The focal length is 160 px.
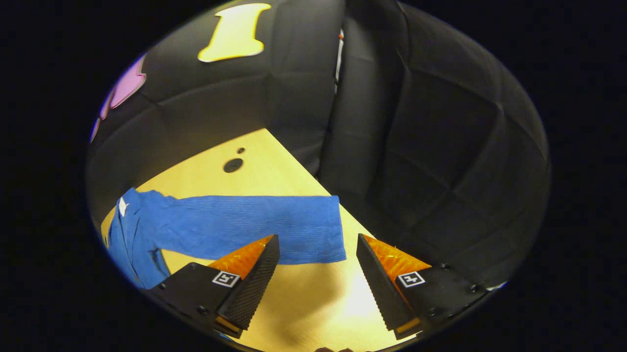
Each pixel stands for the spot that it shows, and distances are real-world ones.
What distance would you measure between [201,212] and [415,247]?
80.4 cm

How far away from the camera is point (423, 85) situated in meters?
0.280

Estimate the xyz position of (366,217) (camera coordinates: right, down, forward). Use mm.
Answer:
(263, 215, 739)

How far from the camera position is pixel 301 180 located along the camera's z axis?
299mm

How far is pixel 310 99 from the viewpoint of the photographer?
19.55 inches

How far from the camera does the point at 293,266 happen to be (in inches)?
7.09

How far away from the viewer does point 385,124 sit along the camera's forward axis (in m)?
0.461

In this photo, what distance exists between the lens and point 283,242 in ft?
0.681

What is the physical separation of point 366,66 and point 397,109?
192mm

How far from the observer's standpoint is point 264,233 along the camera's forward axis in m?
0.218

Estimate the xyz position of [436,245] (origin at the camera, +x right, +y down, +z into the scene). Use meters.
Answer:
(0.515, 0.315, 0.447)

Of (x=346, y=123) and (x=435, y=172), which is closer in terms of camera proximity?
(x=435, y=172)

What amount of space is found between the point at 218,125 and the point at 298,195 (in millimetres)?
363

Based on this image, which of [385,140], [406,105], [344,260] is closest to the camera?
[344,260]

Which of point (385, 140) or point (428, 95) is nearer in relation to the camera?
point (428, 95)

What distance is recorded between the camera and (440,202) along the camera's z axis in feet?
1.315

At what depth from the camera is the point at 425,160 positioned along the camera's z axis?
39.9 centimetres

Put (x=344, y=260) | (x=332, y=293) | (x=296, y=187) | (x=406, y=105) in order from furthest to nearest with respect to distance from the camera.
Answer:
(x=406, y=105)
(x=296, y=187)
(x=344, y=260)
(x=332, y=293)

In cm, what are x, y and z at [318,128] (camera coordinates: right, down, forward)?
(1.4, -24.5, 62.5)

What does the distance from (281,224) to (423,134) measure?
1.534ft

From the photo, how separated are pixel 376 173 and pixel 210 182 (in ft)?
1.886

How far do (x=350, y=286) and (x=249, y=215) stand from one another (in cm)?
20.1

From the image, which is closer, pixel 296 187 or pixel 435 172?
pixel 296 187
